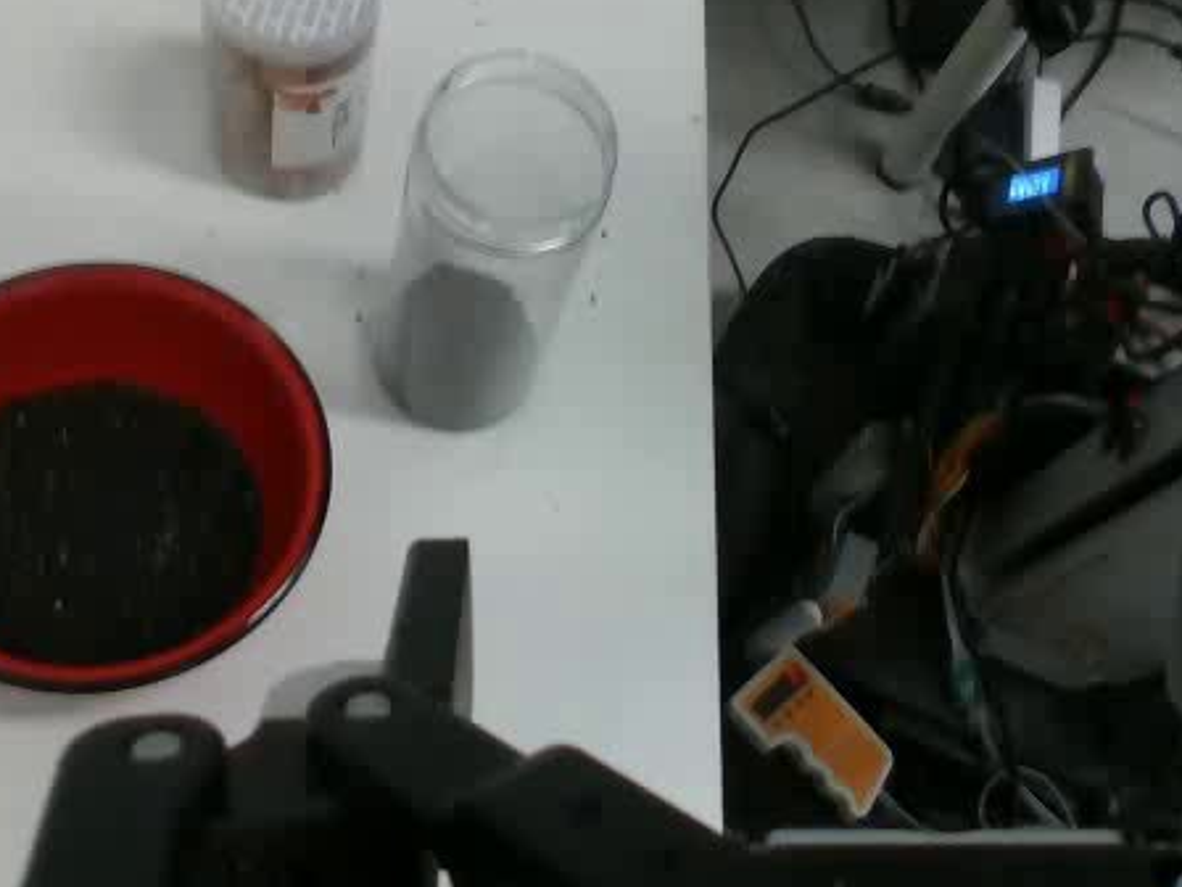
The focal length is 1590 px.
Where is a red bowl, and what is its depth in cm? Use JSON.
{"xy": [69, 326], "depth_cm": 58.5}
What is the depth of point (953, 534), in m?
0.969
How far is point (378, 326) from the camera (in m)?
0.650
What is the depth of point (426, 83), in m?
0.695
